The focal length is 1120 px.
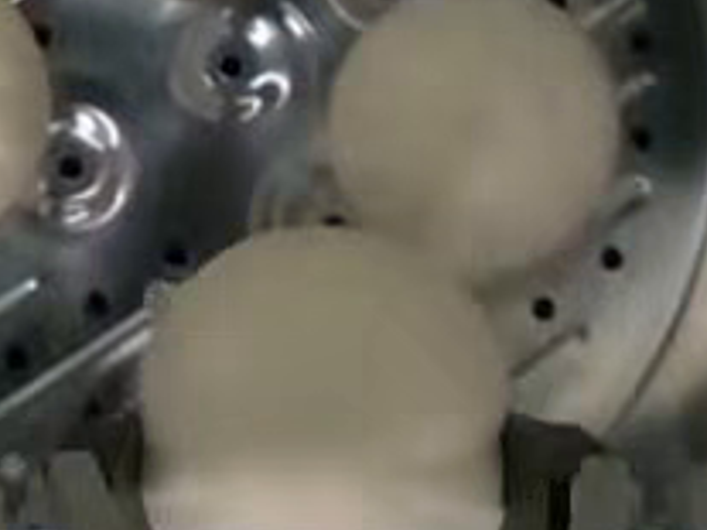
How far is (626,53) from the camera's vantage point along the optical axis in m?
0.321

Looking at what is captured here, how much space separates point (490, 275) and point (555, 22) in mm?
65

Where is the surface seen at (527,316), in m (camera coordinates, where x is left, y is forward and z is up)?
(-0.047, 0.316, -0.013)

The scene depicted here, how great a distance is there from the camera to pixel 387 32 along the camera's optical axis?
0.282m

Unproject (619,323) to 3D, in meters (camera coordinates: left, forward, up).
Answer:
(-0.073, 0.318, -0.015)

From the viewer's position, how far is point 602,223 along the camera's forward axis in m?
0.319

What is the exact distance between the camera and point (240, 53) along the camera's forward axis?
0.304 m

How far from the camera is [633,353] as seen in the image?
0.318 m

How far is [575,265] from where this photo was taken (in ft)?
1.041

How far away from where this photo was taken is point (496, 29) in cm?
27.3

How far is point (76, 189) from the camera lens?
0.296m

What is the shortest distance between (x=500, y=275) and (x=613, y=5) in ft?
0.291

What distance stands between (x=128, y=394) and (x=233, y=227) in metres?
0.053

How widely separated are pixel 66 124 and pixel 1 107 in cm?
4.2

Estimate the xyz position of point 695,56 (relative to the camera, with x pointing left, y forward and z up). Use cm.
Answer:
(-9.5, 31.9, 5.9)

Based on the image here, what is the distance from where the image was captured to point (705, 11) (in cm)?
31.6

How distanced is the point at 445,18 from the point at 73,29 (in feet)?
0.332
